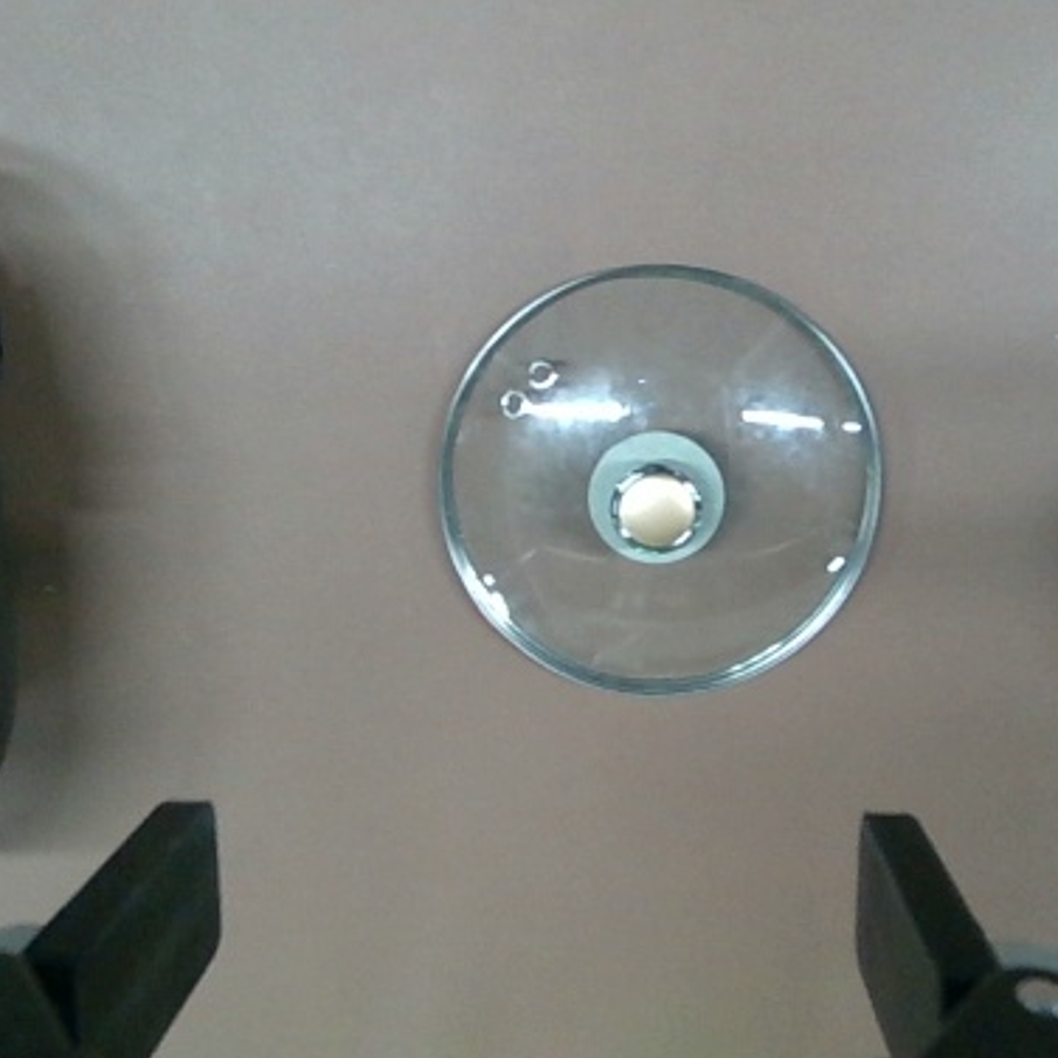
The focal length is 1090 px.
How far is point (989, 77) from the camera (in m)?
0.560
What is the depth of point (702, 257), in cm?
58.0
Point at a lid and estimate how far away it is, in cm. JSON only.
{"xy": [665, 445], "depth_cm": 57.7}
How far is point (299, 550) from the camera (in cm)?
61.4
